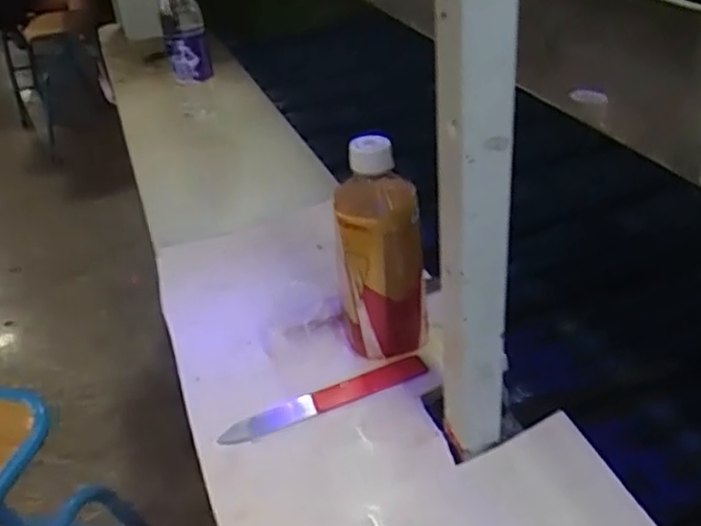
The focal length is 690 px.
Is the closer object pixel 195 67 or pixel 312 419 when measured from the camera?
pixel 312 419

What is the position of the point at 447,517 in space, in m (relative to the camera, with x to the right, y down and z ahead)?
(0.064, 0.166, 0.448)

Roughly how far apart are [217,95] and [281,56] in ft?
1.40

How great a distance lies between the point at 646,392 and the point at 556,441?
0.19m

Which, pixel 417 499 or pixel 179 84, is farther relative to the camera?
pixel 179 84

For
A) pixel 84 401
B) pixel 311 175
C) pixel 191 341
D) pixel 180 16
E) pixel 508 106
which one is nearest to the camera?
pixel 508 106

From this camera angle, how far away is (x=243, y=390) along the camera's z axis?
0.57m

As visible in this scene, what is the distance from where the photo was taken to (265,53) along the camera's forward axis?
1504 millimetres

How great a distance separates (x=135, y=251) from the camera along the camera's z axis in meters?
2.04

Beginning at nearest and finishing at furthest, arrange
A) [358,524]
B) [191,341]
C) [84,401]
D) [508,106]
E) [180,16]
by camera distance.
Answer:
[508,106]
[358,524]
[191,341]
[180,16]
[84,401]

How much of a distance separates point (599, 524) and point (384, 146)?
0.29 m

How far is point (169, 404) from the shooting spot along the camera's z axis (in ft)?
5.11

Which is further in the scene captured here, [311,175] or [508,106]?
[311,175]

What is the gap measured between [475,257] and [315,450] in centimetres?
20.5

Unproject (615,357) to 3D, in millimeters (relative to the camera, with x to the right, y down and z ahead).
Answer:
(255, 91, 653)

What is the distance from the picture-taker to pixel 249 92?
3.910 feet

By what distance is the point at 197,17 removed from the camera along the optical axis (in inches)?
41.41

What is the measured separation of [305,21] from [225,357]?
100.0 centimetres

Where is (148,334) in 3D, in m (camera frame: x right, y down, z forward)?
(-0.511, 0.181, 1.765)

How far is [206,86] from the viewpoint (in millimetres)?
1087

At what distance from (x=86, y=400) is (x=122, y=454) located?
259mm

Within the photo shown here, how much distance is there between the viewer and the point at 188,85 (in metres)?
1.09

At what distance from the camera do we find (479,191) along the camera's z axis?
0.37 m
